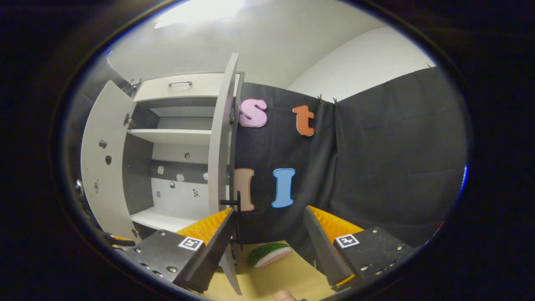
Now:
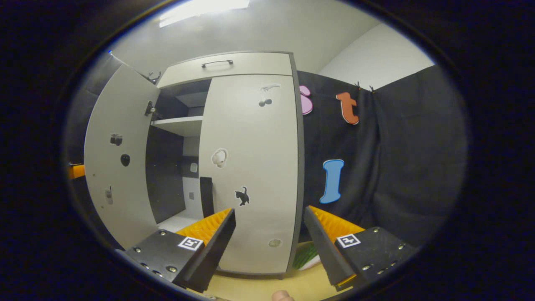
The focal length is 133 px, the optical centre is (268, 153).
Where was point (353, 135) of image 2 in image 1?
[306, 146]
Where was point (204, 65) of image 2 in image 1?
[170, 84]
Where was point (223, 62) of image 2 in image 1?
[184, 83]
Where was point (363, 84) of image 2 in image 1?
[326, 96]
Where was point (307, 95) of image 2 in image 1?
[264, 109]
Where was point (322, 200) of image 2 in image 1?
[273, 204]
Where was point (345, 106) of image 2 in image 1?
[301, 119]
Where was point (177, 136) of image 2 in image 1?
[148, 142]
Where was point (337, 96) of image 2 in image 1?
[293, 109]
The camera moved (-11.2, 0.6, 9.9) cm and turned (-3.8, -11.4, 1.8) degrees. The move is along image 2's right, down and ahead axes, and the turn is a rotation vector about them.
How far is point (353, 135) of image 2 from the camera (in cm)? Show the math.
Same point in image 1: (306, 146)
Lens distortion: too large to triangulate
Depth by eye ≈ 75.1 cm
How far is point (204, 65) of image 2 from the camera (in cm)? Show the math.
Same point in image 1: (170, 84)
Lens distortion: too large to triangulate
Depth by eye ≈ 33.3 cm
